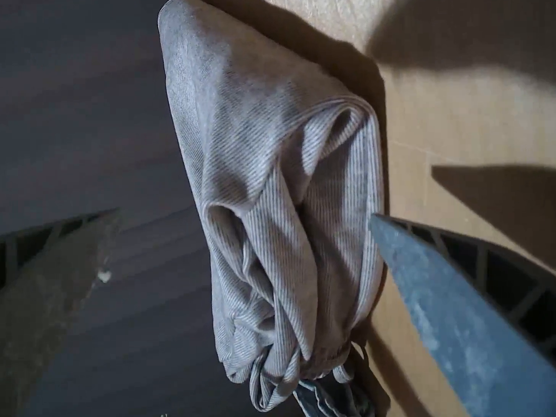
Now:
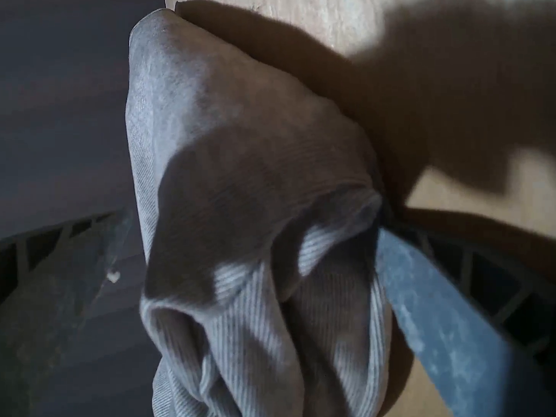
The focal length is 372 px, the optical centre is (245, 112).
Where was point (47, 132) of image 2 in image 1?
[86, 107]
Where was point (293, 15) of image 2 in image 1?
[286, 3]
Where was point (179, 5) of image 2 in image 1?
out of view
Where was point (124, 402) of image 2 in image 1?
[172, 352]
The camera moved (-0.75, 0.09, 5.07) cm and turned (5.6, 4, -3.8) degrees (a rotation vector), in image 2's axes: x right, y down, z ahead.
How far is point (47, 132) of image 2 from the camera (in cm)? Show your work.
In image 1: (86, 107)
Lens distortion: too large to triangulate
Estimated depth ~ 80.8 cm
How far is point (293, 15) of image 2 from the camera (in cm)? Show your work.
In image 1: (286, 3)
Lens distortion: small
Corrected for the turn = (286, 3) rotated by (-5.6, -4, 3.8) degrees = (265, 44)
Parallax in y = 44 - 15 = 29 px
Pixels from centre = 44 - 112 = -68 px
Depth = (focal length * move down - pixels from centre * move ahead) / parallax = (372 * 0.09 - (-68) * 5.07) / 29 = (33.48 - (-344.76)) / 29 = 378.24 / 29 = 13.0 cm
